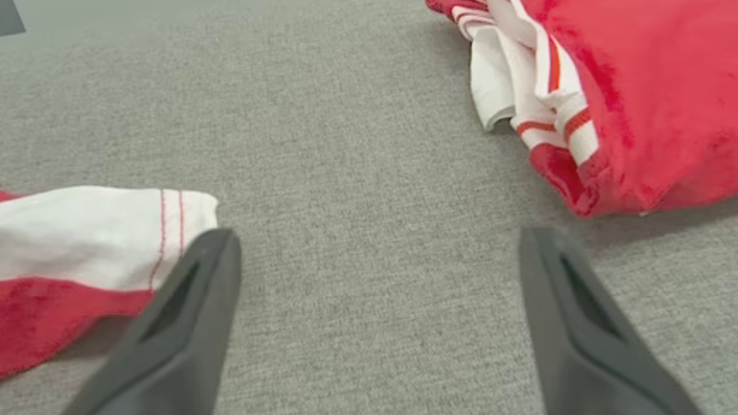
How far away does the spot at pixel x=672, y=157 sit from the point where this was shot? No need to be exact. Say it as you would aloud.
Twenty-one centimetres.
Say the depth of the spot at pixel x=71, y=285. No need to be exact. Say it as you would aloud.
Twenty centimetres.
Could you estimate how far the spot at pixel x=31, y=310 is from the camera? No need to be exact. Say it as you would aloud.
Nineteen centimetres.
